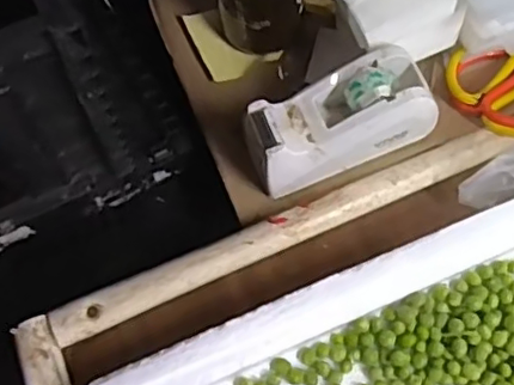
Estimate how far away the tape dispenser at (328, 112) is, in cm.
49.8
